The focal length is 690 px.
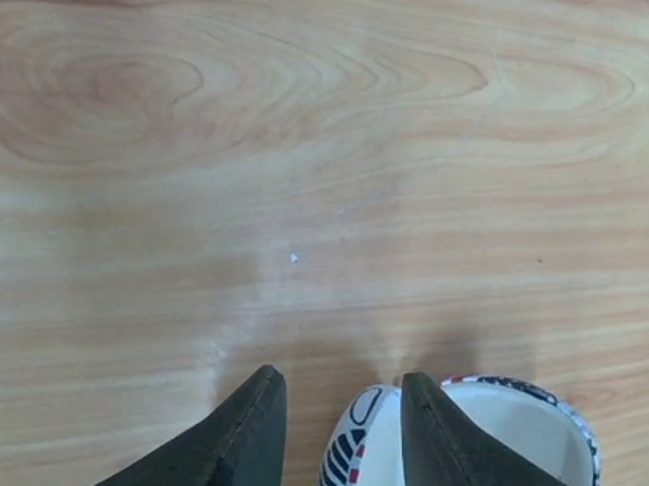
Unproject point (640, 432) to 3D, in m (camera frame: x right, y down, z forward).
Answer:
(0.128, 0.077, 0.270)

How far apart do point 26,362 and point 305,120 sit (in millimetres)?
97

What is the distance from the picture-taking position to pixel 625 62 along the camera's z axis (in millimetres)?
235

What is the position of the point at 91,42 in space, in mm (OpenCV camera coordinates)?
(-55, -48, 169)

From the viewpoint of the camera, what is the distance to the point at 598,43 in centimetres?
22.9

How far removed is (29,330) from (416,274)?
4.42 inches

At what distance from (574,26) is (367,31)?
0.075 meters

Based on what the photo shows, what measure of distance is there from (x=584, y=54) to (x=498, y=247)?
69 mm

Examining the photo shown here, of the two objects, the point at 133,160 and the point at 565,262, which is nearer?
the point at 133,160

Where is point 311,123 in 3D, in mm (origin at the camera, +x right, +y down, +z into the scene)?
(-3, -33, 194)

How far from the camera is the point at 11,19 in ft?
0.531

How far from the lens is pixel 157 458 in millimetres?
92

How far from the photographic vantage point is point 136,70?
0.571ft

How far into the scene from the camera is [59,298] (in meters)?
0.175

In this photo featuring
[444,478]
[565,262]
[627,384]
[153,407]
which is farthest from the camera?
[627,384]

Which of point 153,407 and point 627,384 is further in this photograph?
point 627,384

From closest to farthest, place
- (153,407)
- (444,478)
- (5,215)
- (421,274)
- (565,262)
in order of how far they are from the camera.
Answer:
(444,478) < (5,215) < (153,407) < (421,274) < (565,262)

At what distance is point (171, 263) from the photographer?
18.5 cm

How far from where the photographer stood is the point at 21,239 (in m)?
0.170

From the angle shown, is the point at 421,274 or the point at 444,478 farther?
the point at 421,274

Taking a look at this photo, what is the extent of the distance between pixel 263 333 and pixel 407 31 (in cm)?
9.6

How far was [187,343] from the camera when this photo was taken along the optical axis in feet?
0.624

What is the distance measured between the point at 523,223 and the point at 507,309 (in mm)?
30
